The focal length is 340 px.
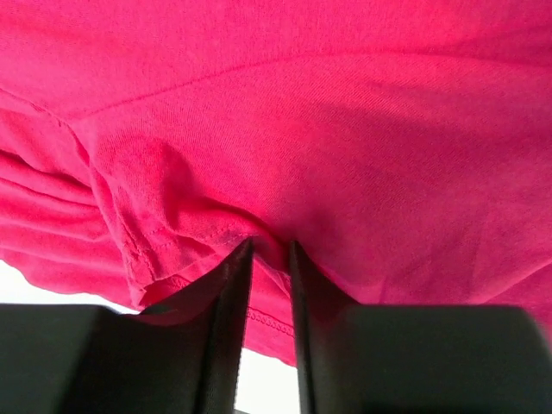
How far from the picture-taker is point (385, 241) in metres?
0.134

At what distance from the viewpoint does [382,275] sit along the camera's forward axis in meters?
0.145

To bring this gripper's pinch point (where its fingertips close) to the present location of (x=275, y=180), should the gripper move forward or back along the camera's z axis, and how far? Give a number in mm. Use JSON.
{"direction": "back", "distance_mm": 22}

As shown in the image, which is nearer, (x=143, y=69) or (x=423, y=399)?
(x=423, y=399)

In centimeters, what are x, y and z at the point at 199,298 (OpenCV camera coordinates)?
(-2.1, 2.3, 8.4)

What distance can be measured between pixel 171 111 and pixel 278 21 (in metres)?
0.049

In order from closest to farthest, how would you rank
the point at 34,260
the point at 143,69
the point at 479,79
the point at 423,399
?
the point at 423,399 < the point at 479,79 < the point at 143,69 < the point at 34,260

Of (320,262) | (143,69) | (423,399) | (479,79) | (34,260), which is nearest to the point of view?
(423,399)

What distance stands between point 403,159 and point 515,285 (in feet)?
0.227

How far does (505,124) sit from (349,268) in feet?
0.258

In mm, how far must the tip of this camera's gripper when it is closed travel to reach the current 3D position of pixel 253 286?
27

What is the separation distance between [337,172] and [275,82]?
3.8 cm

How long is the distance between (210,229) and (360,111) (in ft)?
0.247

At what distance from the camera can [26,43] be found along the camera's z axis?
0.121 metres

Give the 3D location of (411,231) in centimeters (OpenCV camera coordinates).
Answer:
(4.9, 1.0, 13.0)

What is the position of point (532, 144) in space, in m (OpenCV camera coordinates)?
(0.076, -0.018, 0.103)

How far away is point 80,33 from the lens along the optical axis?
0.115 meters

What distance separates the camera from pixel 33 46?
120 millimetres

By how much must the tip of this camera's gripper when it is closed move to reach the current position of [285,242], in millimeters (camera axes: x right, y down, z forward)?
(6, -3, -5)

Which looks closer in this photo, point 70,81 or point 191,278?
point 70,81

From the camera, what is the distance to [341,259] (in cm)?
14.5

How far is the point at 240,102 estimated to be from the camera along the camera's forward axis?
0.372 ft

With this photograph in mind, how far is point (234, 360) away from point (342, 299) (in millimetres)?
40

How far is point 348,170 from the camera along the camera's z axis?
12.1 centimetres

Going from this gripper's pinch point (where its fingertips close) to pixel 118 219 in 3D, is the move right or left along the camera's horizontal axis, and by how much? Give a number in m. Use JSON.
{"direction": "left", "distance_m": 0.066}

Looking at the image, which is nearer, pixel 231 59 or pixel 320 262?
pixel 231 59

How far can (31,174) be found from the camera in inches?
6.21
